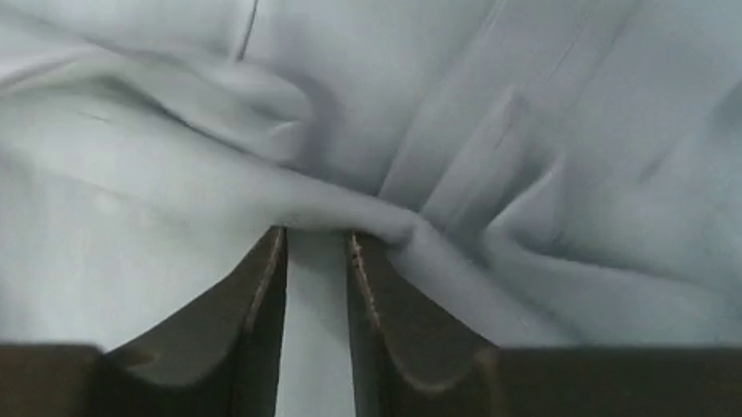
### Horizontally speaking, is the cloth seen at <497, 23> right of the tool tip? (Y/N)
Y

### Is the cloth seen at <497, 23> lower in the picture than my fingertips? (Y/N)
N

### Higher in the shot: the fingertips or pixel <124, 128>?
pixel <124, 128>

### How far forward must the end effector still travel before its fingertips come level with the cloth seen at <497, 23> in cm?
3.4 centimeters

